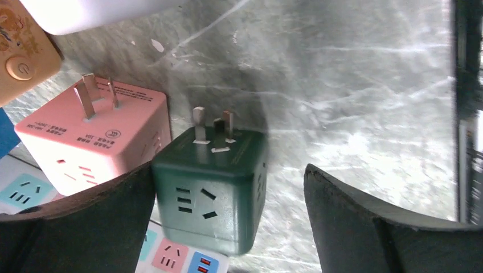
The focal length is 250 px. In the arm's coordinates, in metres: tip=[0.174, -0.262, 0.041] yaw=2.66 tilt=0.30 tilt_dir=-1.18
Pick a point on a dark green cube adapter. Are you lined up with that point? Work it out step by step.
Dark green cube adapter: pixel (210, 165)
Going straight down, the gripper lands at: (230, 166)
Error right in the picture ≈ -0.005 m
Error up in the picture ≈ 0.020 m
Picture right, in the arm's axes = (cos(yaw), sin(yaw)) = (cos(2.66), sin(2.66)) = (-0.886, 0.463)
Picture up, in the arm's axes = (-sin(yaw), cos(yaw)) = (-0.463, -0.886)
Move = error right * picture right + error up * picture up = -0.005 * (-0.886, 0.463) + 0.020 * (-0.463, -0.886) = (-0.005, -0.020) m
Goal = tip + move = (0.174, -0.262) + (-0.005, -0.020) = (0.169, -0.282) m
Length of the move = sqrt((-0.005)^2 + (-0.020)^2) = 0.021 m
Lined up (within 0.02 m)? 0.021 >= 0.02, so no
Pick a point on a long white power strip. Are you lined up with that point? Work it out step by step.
Long white power strip: pixel (27, 190)
Going straight down, the gripper lands at: (230, 166)
Error right in the picture ≈ -0.225 m
Error up in the picture ≈ -0.100 m
Picture right, in the arm's axes = (cos(yaw), sin(yaw)) = (cos(2.66), sin(2.66)) = (-0.886, 0.463)
Picture up, in the arm's axes = (-sin(yaw), cos(yaw)) = (-0.463, -0.886)
Move = error right * picture right + error up * picture up = -0.225 * (-0.886, 0.463) + (-0.100) * (-0.463, -0.886) = (0.246, -0.016) m
Goal = tip + move = (0.174, -0.262) + (0.246, -0.016) = (0.420, -0.278) m
Length of the move = sqrt(0.246^2 + (-0.016)^2) = 0.247 m
Lined up (within 0.02 m)? 0.247 >= 0.02, so no
